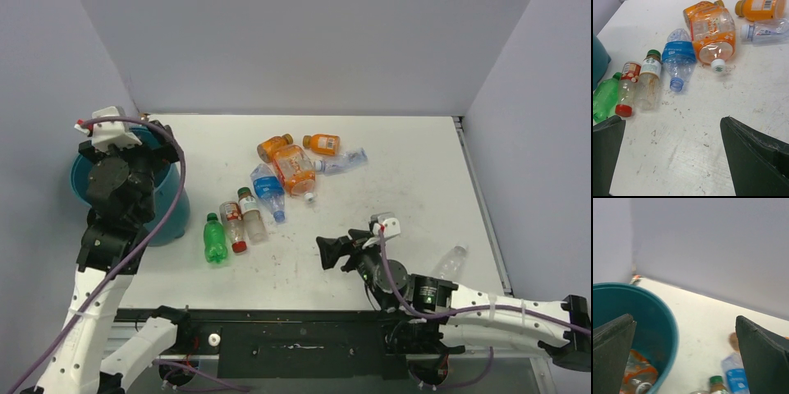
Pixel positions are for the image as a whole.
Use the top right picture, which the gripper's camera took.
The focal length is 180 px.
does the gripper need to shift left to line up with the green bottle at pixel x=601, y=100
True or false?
true
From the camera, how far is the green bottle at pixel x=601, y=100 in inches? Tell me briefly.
17.1 in from the camera.
